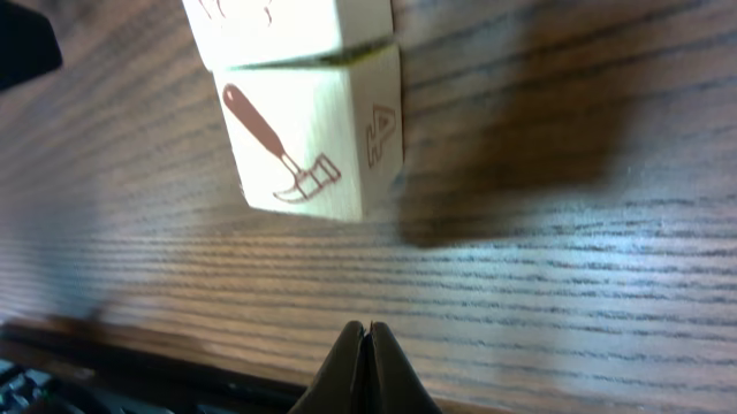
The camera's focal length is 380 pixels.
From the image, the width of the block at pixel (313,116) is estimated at 3.9 cm.
